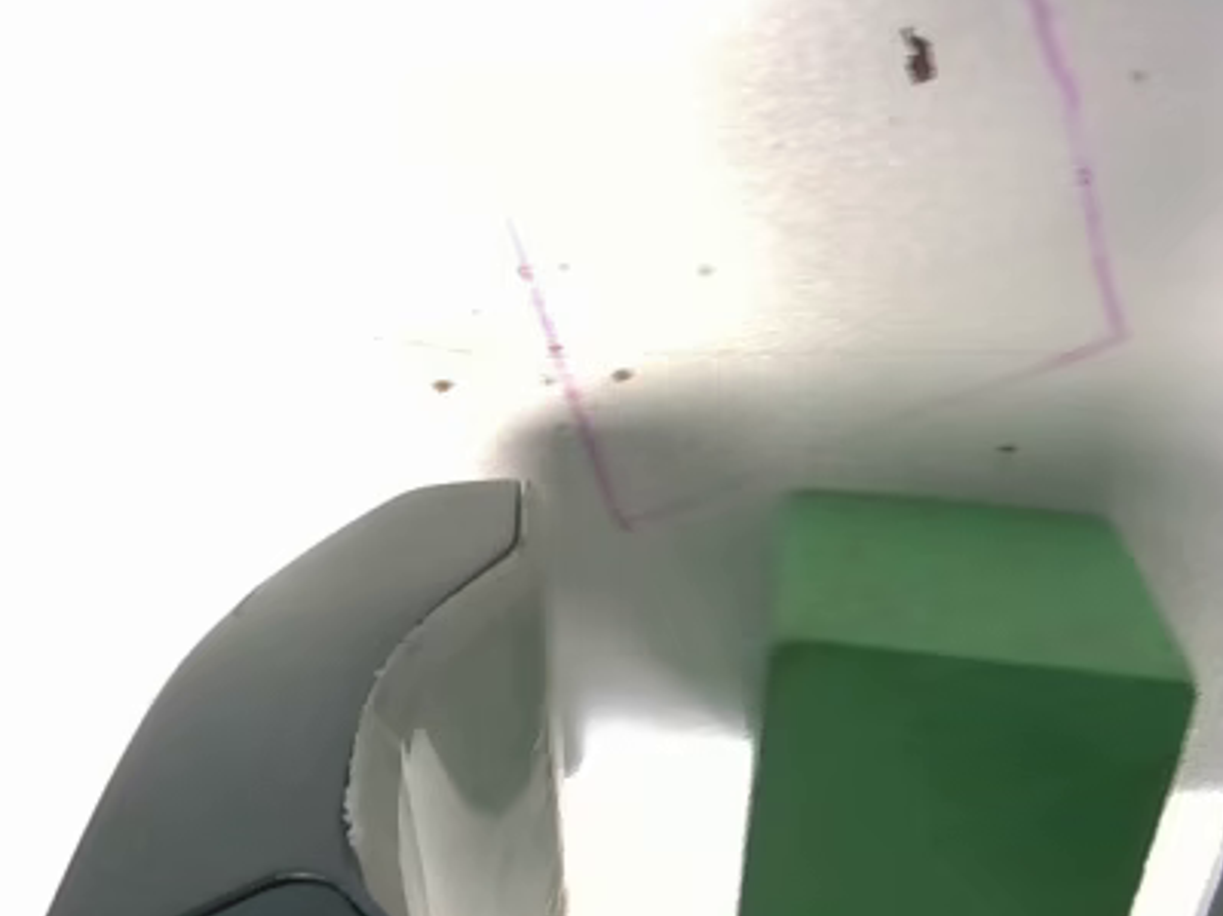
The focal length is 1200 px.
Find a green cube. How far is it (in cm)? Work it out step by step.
Position in the image: (960, 733)
Endpoints: (757, 719), (1178, 762)
Apparent size = sqrt((1178 - 757)^2 + (762 - 719)^2) = 423 px
True size: about 4.0 cm
Distance from the camera = focal length * true size / apparent size = 1200 * 4.0 / 423 = 11.3 cm
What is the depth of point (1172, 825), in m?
0.16
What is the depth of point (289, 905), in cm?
7.2
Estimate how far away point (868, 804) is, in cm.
12.3
